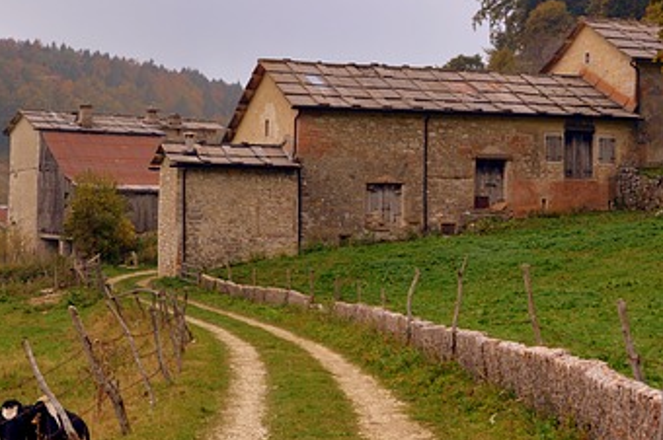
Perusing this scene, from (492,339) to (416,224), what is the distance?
27.4m

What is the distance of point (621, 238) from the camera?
34.2 m

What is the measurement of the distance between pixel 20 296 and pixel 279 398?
27271 millimetres

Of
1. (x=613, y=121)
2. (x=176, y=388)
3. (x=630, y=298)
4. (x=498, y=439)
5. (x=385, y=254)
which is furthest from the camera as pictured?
(x=613, y=121)

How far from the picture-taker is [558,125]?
4544 centimetres

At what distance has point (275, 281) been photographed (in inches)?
1487

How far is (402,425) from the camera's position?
600 inches

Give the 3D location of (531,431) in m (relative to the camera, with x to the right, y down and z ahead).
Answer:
(2.49, 2.63, 13.01)

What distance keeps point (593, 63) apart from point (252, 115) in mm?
16420

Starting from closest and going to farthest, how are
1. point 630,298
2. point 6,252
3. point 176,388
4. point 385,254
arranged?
point 176,388 < point 630,298 < point 385,254 < point 6,252

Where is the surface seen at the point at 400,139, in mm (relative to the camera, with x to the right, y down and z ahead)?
(2911, -3405, 43609)

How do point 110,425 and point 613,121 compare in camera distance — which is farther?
point 613,121

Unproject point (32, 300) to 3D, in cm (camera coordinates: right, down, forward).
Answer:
(-1155, 311, 4053)

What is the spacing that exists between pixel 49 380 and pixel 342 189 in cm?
2148

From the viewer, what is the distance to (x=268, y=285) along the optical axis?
37.6 meters

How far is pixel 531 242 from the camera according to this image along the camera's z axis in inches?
1456

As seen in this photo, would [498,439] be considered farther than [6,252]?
No

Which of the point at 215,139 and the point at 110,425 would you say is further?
the point at 215,139

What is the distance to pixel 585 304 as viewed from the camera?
76.9 feet

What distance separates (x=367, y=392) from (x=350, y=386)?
61 centimetres

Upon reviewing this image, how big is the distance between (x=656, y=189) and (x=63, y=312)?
24305 millimetres

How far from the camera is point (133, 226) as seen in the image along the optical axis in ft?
175

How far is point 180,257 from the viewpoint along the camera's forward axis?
41.4 meters
